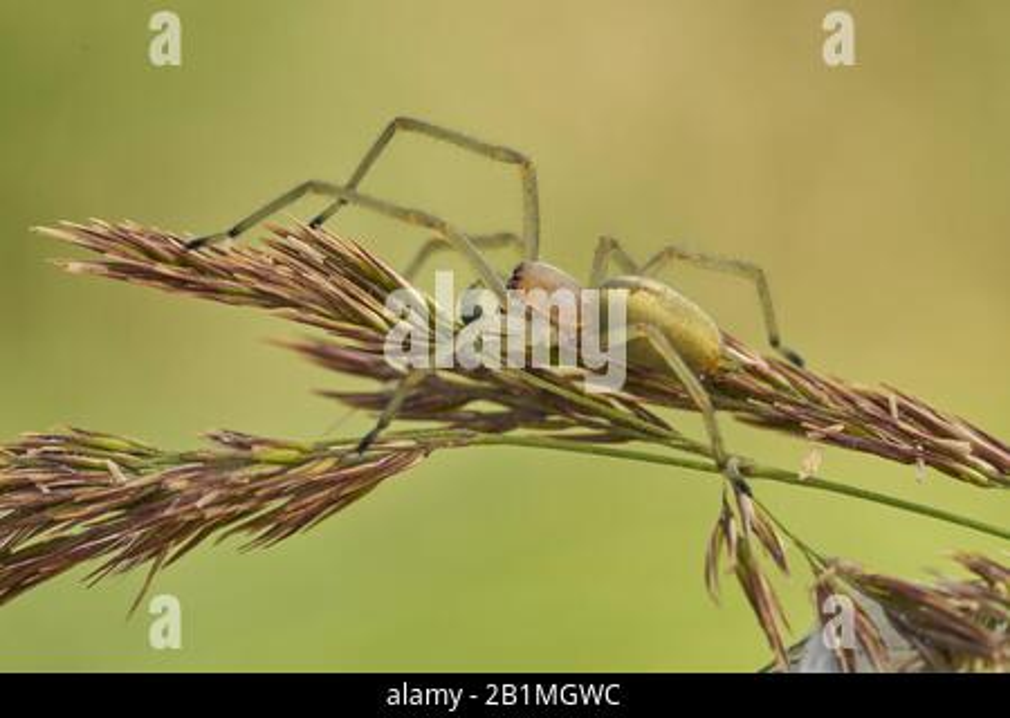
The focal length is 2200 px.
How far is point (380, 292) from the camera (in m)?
0.128
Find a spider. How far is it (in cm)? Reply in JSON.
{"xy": [647, 297], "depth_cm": 13.5}
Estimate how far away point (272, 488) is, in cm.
12.1
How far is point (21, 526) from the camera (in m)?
0.120
